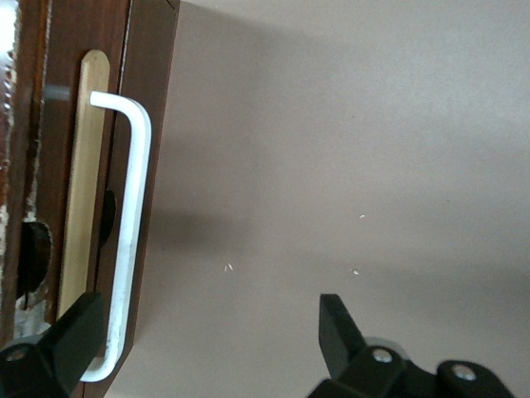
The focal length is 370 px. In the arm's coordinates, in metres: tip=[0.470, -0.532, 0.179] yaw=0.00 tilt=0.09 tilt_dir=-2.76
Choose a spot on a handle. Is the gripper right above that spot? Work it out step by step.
Handle: pixel (130, 108)
Going straight down, the gripper lands at: (241, 214)
Gap right in the image ≈ -0.044 m
Gap up in the image ≈ 0.092 m
Image right, in the arm's axes = (cos(yaw), sin(yaw)) = (cos(0.00), sin(0.00)) = (1.000, 0.000)
Image up, in the arm's axes = (-sin(yaw), cos(yaw)) = (0.000, 1.000)
Move = gap right × image right + gap up × image up = -0.044 × (1.000, 0.000) + 0.092 × (0.000, 1.000) = (-0.044, 0.092) m
New position = tip + move = (0.470, -0.532) + (-0.044, 0.092) = (0.426, -0.440) m
Length of the move = √((-0.044)² + 0.092²) = 0.102 m
Lined up (within 0.02 m)? 0.102 ≥ 0.02, so no
